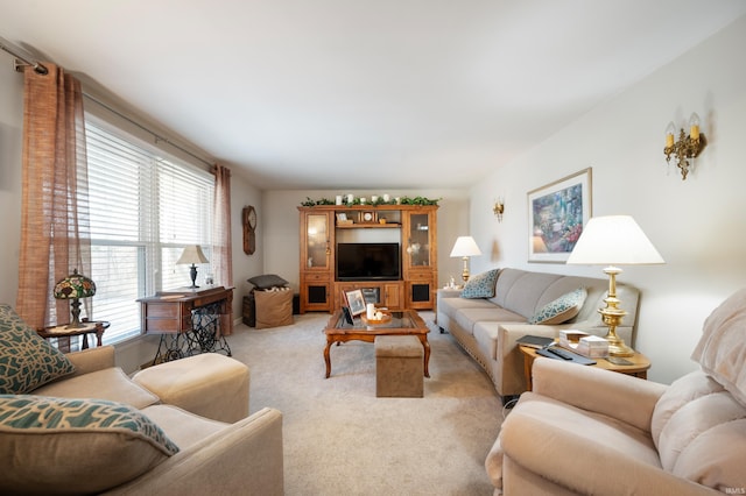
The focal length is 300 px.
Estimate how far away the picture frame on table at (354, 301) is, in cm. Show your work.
Edge pixels: (352, 290), (359, 315)
Actual size across the line of sight ≈ 28.1 cm
Size in the image = √((359 − 352)² + (315 − 290)²) = 26 px
Distance from the camera = focal length × actual size / size in the image = 300 × 28.1 / 26 = 324.2 cm
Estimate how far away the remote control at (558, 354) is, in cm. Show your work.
Edge pixels: (548, 348), (571, 360)
Actual size across the line of sight ≈ 14.4 cm
Size in the image = √((571 − 548)² + (360 − 348)²) = 26 px
Distance from the camera = focal length × actual size / size in the image = 300 × 14.4 / 26 = 166.2 cm
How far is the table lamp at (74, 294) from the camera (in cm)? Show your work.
Edge pixels: (90, 278), (68, 326)
Actual size across the line of sight ≈ 33.2 cm
Size in the image = √((90 − 68)² + (326 − 278)²) = 53 px
Distance from the camera = focal length × actual size / size in the image = 300 × 33.2 / 53 = 187.9 cm
